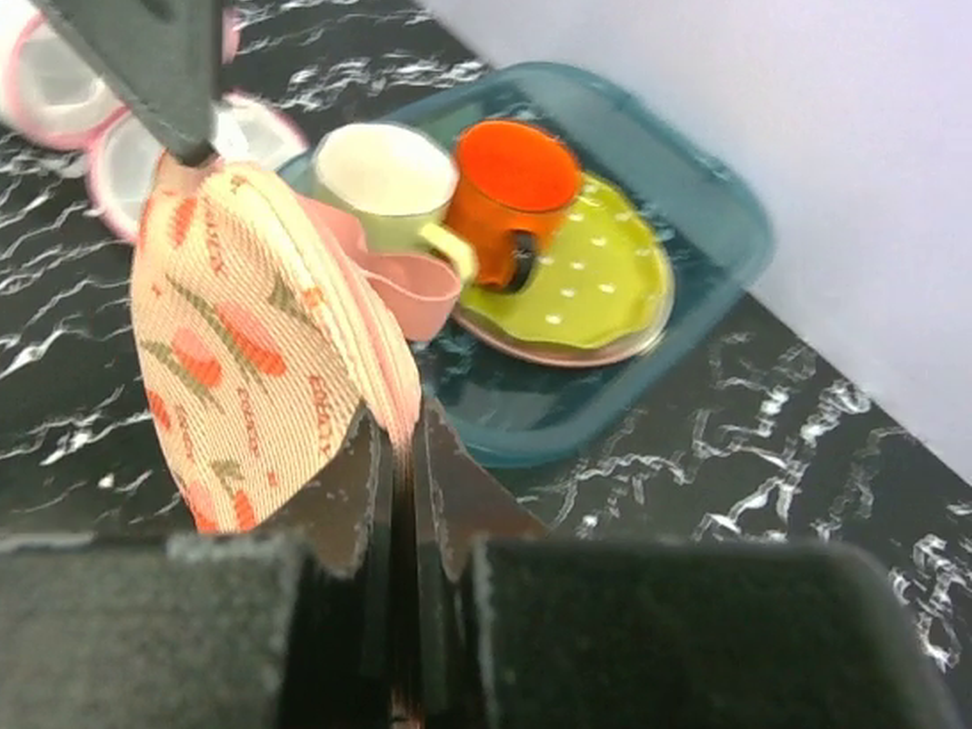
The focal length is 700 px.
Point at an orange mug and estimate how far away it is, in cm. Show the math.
Location: (519, 178)
Edge pixels: (461, 179), (555, 232)
Span in pixels = √((555 − 461)² + (232 − 179)²) = 108 px
Actual span ≈ 7.0 cm
Depth = focal length × actual span / span in pixels = 700 × 7.0 / 108 = 45.4 cm
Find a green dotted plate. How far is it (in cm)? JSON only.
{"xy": [599, 287], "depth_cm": 52.8}
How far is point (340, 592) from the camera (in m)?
0.043
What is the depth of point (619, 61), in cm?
60.2
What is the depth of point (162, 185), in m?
0.205
